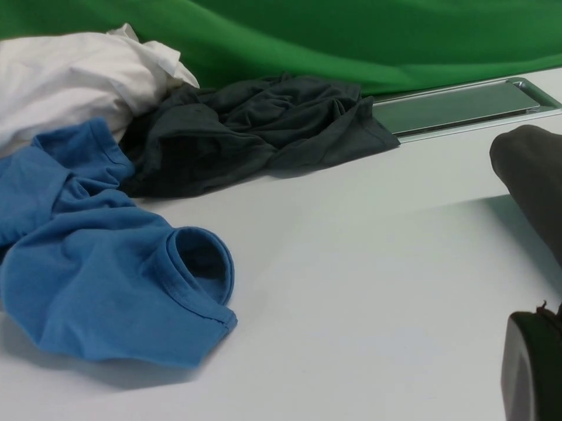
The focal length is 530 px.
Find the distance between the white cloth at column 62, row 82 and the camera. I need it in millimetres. 464 mm
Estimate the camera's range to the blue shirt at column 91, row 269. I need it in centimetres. 34.6 cm
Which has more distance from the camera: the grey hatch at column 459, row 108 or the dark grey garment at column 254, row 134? The grey hatch
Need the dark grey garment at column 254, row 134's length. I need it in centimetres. 24.4 cm
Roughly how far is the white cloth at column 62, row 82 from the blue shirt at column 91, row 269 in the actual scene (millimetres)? 210 mm
